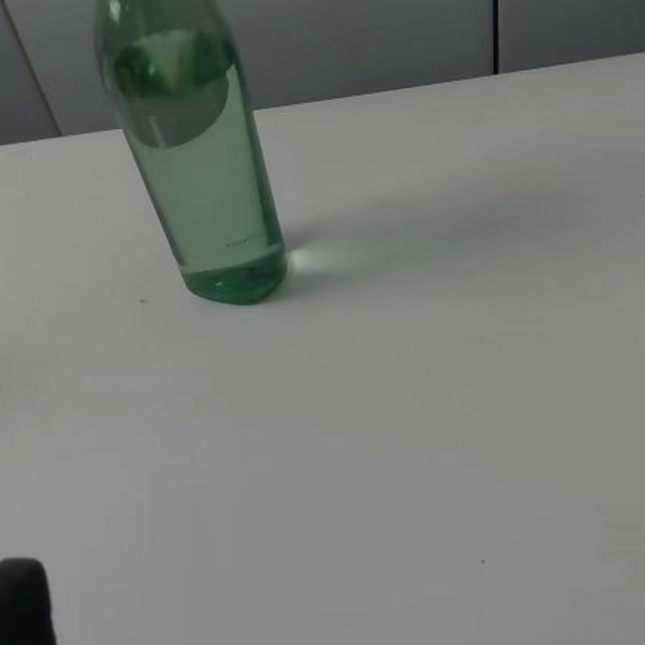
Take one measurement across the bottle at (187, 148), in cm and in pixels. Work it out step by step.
Physical size: about 6.3 cm
Edge pixels: (137, 161), (255, 131)
Size in the image = sqrt((255 - 137)^2 + (161 - 131)^2) = 122 px
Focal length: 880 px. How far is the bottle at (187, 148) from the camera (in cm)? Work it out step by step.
Distance = focal length * physical size / size in the image = 880 * 6.3 / 122 = 45.4 cm
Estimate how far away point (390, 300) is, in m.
0.520
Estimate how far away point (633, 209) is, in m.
0.547
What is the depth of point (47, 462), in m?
0.470
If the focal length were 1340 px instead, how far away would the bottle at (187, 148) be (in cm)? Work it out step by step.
Distance = focal length * physical size / size in the image = 1340 * 6.3 / 122 = 69.2 cm
